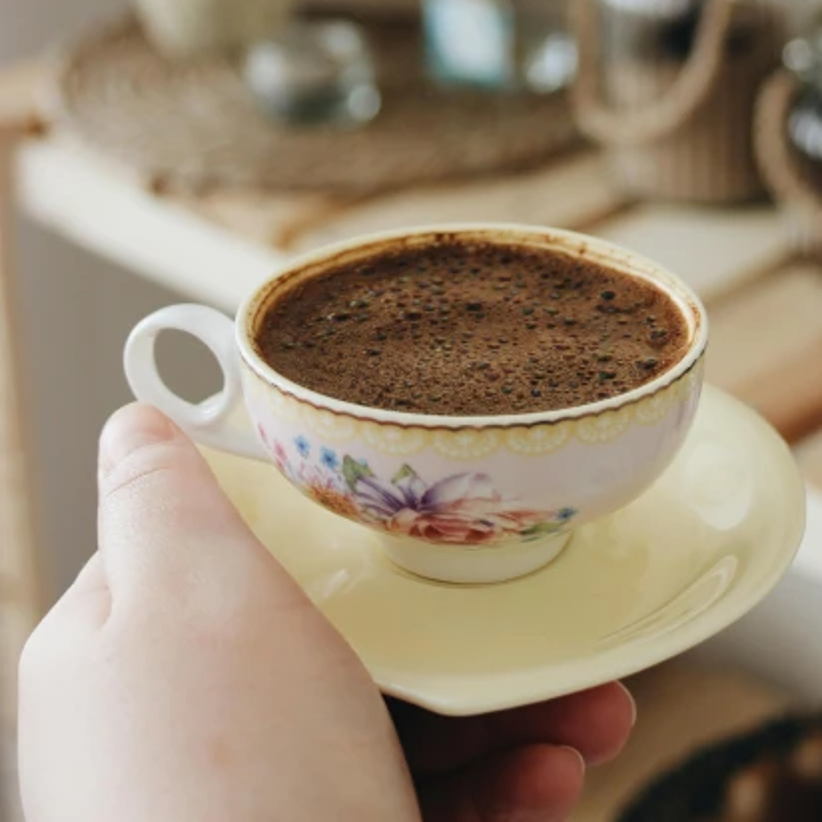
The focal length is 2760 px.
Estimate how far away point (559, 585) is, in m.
0.542
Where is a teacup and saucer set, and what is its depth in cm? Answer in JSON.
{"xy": [497, 501], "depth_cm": 51.7}
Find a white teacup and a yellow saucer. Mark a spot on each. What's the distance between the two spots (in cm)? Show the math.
White teacup: pixel (439, 457), depth ≈ 51.2 cm
Yellow saucer: pixel (571, 597), depth ≈ 53.7 cm
Gap in the image plane ≈ 4.0 cm
Depth gap = 53.7 - 51.2 = 2.5 cm
Straight-line distance = √(gap in the image plane² + depth gap²) = √(4.0² + 2.5²) = 4.7 cm
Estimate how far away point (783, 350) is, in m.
0.793
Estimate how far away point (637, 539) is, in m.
0.553
